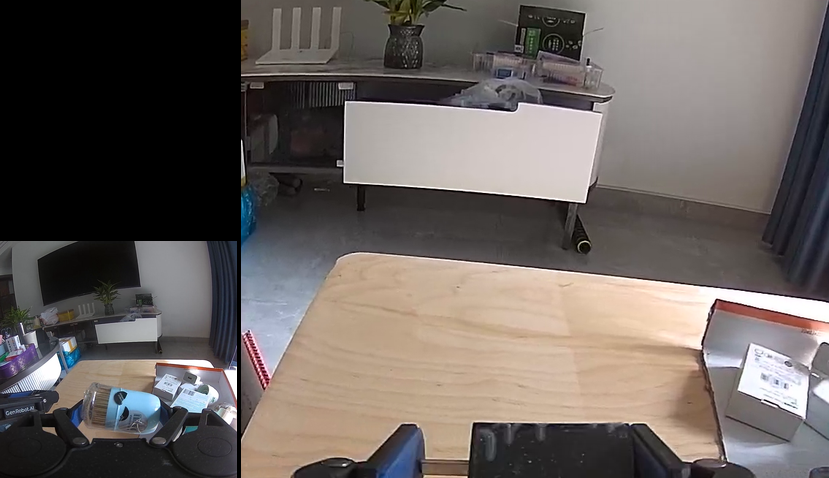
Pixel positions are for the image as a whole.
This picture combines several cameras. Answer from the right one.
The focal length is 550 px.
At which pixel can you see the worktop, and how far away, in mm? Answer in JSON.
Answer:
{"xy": [498, 340], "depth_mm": 434}

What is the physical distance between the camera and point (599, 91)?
137.2 cm

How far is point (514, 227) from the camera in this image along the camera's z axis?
61.73 inches

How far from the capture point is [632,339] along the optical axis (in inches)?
18.12

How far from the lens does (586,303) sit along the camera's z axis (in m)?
0.50

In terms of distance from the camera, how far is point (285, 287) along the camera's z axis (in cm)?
113.6

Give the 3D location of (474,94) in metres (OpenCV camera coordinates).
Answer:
(-0.140, -0.343, 1.252)

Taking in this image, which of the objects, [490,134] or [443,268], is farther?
[490,134]

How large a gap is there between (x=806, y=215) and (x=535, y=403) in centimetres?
139.7

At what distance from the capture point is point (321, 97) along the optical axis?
52.33 inches

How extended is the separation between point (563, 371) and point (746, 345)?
170mm

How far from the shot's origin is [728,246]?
5.566 feet

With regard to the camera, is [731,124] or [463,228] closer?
[463,228]

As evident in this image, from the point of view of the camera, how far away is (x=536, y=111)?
3.967ft

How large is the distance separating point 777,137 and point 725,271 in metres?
0.54

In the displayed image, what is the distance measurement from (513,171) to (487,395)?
94.8 centimetres

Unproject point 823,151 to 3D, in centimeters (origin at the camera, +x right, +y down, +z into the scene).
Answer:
(84.9, -28.4, 144.8)

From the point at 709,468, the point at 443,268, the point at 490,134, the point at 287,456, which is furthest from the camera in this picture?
the point at 490,134
